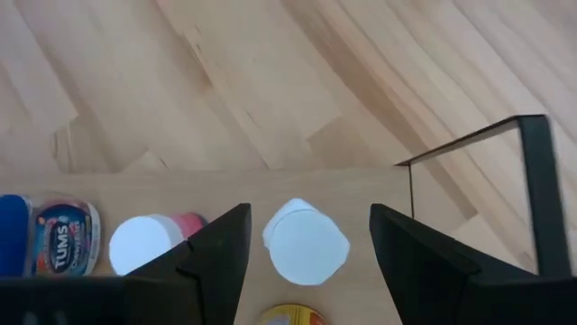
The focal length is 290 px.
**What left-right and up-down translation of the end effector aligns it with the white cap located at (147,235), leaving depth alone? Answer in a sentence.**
To point right at the white cap located at (147,235), I need to shift 8.9 cm to the left and 4.0 cm down.

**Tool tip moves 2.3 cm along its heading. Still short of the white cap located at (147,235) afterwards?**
Yep

